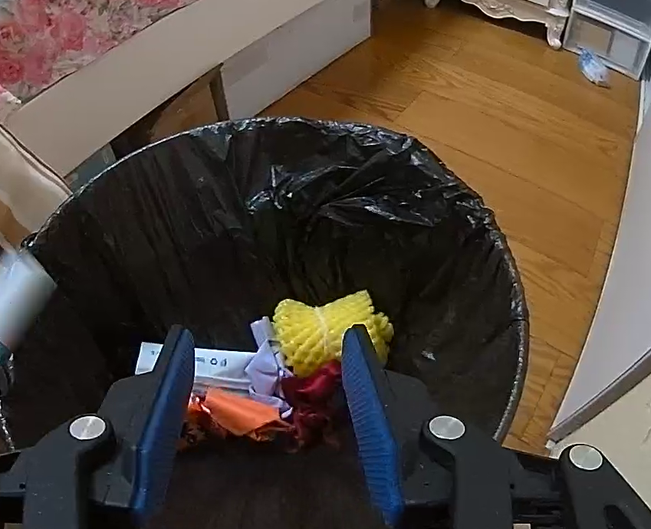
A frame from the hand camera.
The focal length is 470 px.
Is it the case that the surface at (322, 379) lies farther from the camera than the surface at (530, 105)? No
I'm trying to figure out if the surface at (265, 57) or the surface at (103, 250) is closer to the camera. Which? Tell me briefly. The surface at (103, 250) is closer to the camera.
How much distance separates the camera from the surface at (530, 488)? Tell me briefly. It's about 6.9 cm away.
